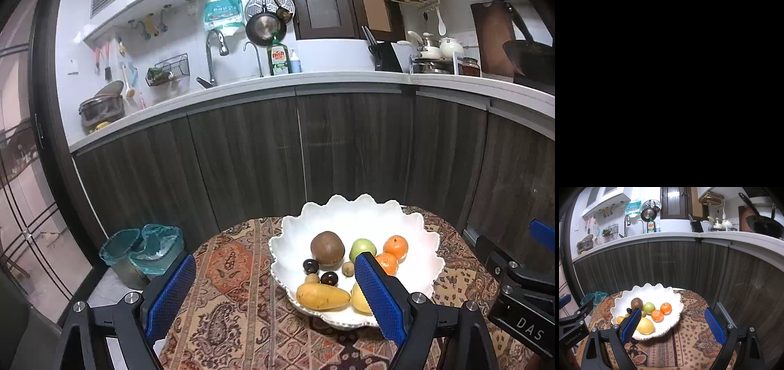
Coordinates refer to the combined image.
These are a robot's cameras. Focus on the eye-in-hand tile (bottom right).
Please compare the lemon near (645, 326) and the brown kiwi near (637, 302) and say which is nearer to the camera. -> Should be the lemon.
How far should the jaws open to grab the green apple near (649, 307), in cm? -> Just about 4.0 cm.
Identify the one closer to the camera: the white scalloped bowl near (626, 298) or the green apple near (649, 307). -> The green apple is nearer the lens.
